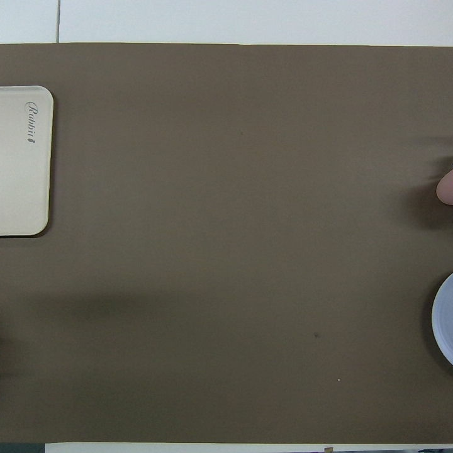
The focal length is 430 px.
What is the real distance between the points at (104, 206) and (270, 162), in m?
0.347
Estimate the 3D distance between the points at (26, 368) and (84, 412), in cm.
13.9
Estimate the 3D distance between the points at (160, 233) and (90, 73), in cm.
36.4
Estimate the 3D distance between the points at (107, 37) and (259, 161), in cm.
41.4
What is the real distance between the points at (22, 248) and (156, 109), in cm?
38.4
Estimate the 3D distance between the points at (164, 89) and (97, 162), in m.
0.204
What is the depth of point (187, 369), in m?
0.827
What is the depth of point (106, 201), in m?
0.871
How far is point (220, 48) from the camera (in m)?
0.897
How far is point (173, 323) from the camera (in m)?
0.839
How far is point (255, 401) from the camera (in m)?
0.818
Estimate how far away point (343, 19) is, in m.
0.914
